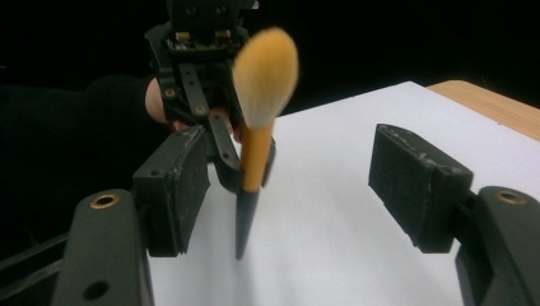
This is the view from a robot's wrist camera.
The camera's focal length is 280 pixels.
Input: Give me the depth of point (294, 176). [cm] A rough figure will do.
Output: 38 cm
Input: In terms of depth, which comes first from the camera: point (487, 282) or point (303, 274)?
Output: point (487, 282)
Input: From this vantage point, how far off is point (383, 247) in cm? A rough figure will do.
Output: 27 cm
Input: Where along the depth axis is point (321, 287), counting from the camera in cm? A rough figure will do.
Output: 25 cm
